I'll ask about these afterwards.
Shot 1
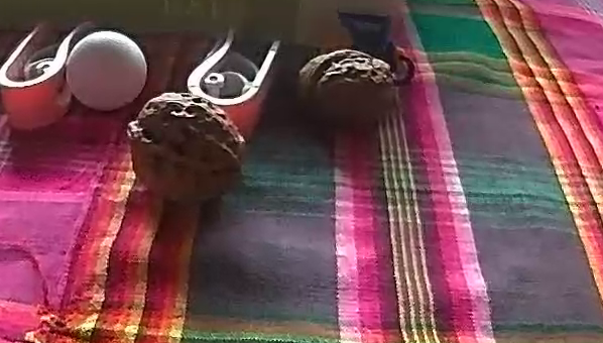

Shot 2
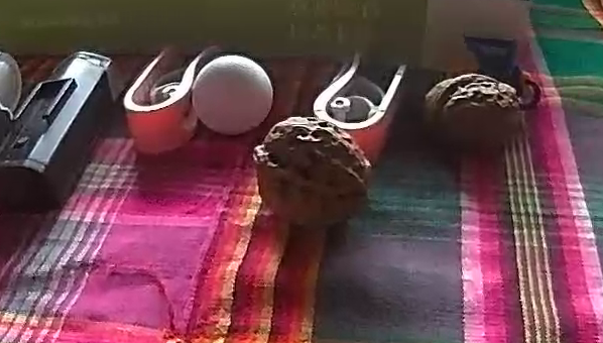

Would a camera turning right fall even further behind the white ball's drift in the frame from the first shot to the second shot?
No.
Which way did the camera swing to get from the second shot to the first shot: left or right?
Right.
